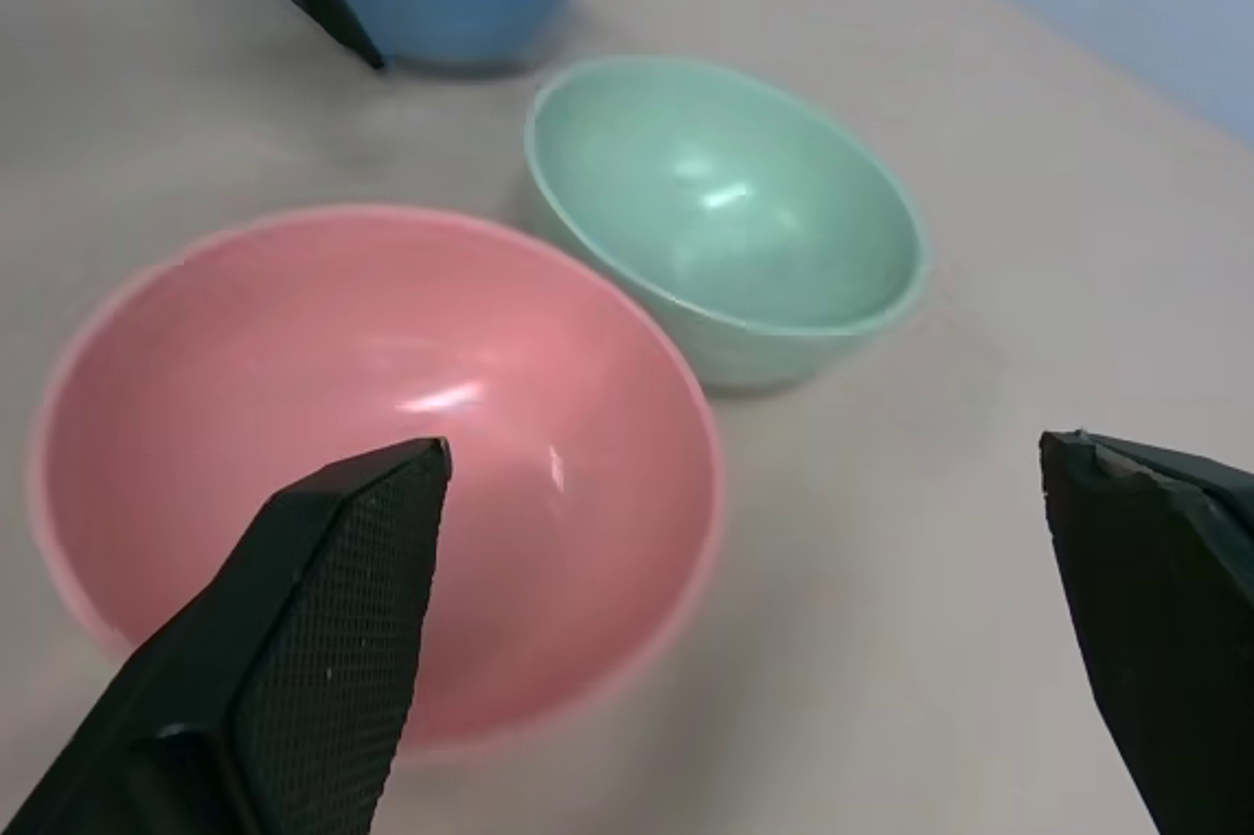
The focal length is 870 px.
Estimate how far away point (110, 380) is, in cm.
17.7
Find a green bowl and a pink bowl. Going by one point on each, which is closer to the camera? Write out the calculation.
Green bowl: pixel (731, 207), depth ≈ 33.6 cm
Pink bowl: pixel (483, 316), depth ≈ 23.5 cm
Compare the depths: 23.5 < 33.6
Closer to the camera: pink bowl
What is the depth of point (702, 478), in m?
0.203
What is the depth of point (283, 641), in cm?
6.2
